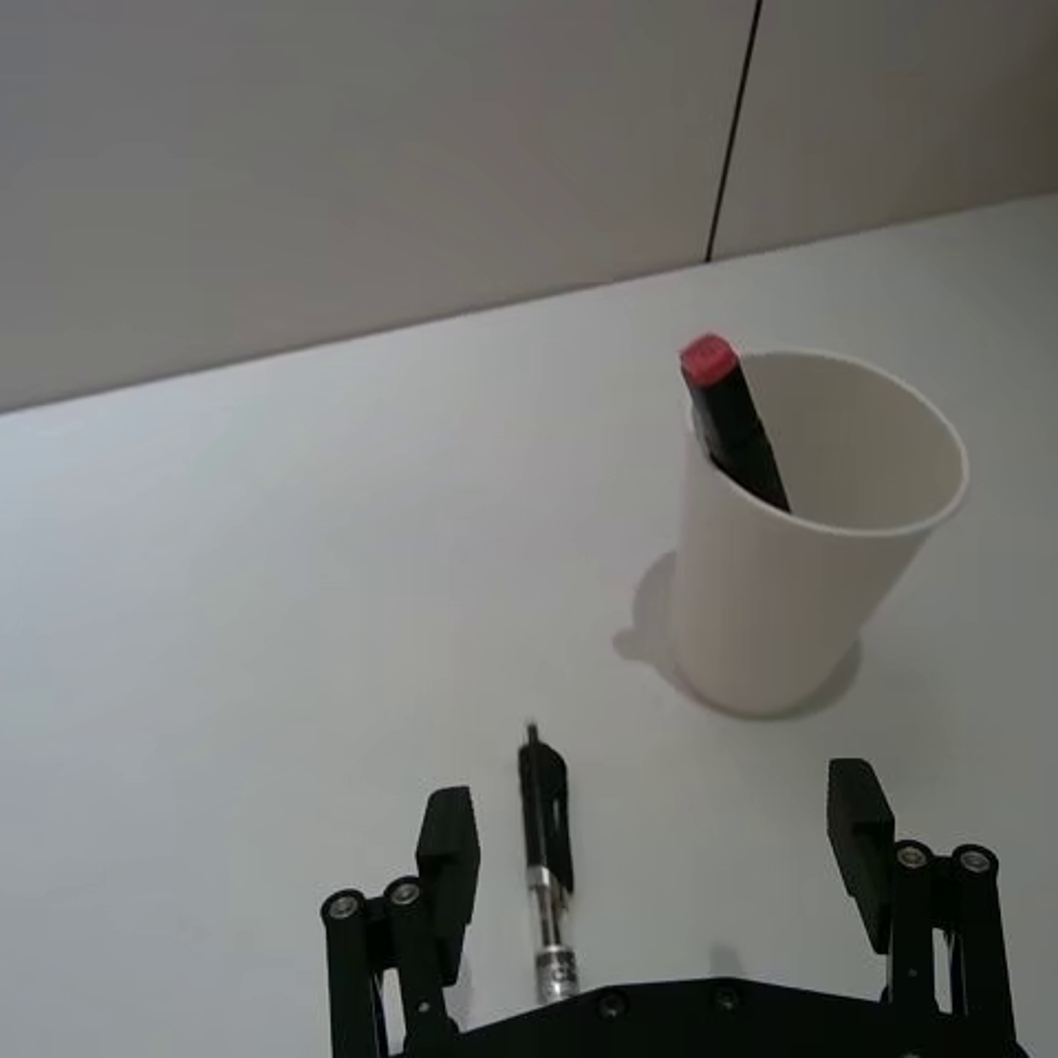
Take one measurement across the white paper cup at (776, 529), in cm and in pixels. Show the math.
Physical span ≈ 12.5 cm
Opposite edges: (677, 660), (892, 377)
Span in the image = √((892 − 677)² + (660 − 377)²) = 355 px
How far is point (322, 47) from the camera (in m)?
0.355
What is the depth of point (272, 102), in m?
0.358
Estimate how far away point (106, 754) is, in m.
0.281
